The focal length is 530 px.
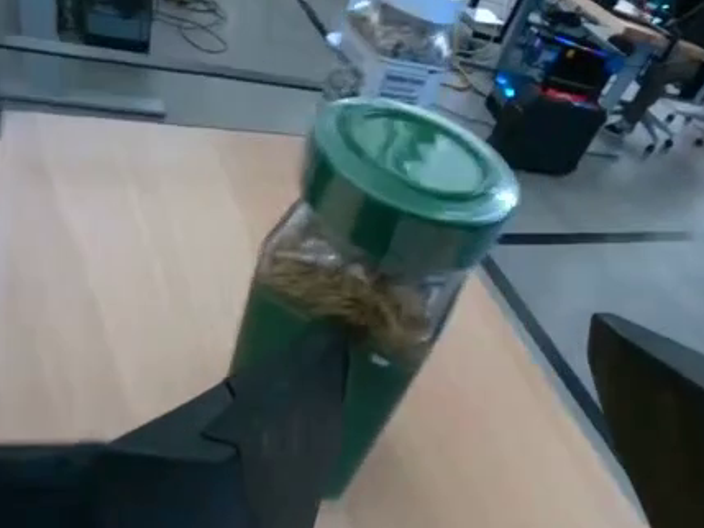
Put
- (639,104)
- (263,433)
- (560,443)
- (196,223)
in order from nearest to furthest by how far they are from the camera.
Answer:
(263,433) < (560,443) < (196,223) < (639,104)

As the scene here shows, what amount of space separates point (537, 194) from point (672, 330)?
33.41 inches

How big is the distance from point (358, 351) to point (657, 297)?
2.309 m

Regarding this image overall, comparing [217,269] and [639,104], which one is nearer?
[217,269]

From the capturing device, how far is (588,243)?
2.209 metres

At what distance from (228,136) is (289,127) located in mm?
1969

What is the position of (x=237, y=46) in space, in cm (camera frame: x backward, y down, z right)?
(-256.8, -102.8, -53.5)

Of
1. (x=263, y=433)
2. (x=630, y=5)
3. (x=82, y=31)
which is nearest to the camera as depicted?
(x=263, y=433)

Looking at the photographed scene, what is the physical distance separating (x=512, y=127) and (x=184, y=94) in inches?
55.48

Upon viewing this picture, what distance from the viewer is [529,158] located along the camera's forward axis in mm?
2527

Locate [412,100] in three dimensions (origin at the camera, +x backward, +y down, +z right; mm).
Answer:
(-263, -82, 31)

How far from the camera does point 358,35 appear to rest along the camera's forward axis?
0.252 meters

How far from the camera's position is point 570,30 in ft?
9.443

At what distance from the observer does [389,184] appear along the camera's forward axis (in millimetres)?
99

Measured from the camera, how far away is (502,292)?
179.6 centimetres

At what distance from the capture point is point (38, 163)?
0.773 feet

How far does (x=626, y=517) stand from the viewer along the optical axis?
18.2 cm

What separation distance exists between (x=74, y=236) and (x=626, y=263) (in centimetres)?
235.2

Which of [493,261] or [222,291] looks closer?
[222,291]

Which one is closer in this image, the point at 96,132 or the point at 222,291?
the point at 222,291

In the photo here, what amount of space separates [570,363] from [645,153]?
2243mm

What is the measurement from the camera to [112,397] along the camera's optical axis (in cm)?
16.5

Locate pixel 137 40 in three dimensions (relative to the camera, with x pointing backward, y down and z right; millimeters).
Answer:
(-2111, -854, -810)
